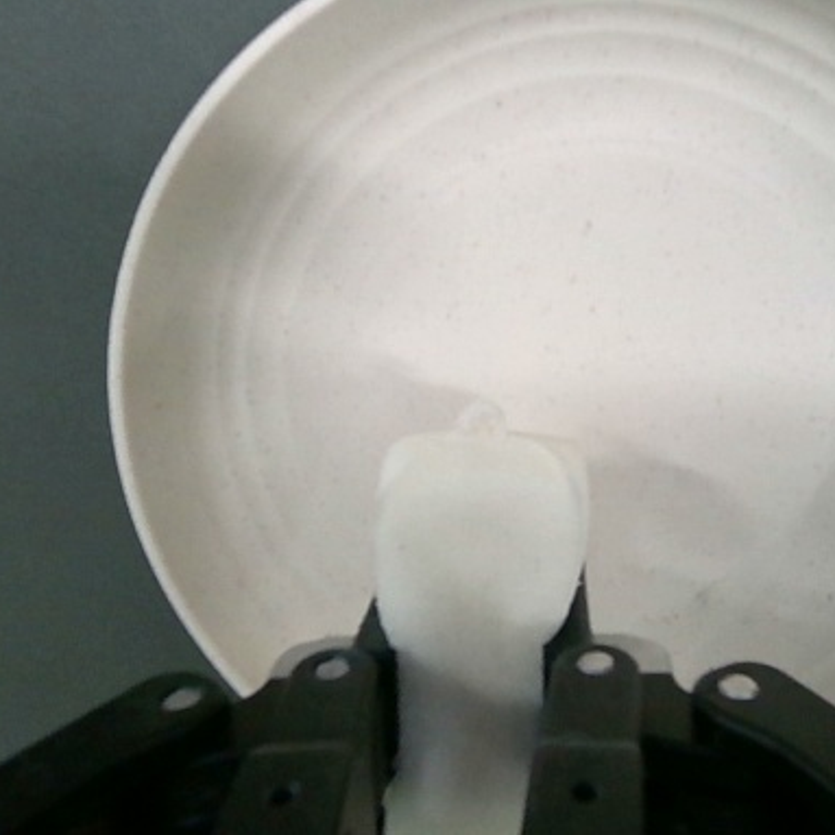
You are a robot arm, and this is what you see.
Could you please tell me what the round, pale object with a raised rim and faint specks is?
It is a plate or shallow dish.
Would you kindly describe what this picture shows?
A black gripper holds a smooth white object over a round, off-white speckled plate that rests on a dark grey-green surface.
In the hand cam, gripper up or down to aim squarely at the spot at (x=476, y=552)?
up
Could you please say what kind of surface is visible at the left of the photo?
A plain, dark grey-green surface.
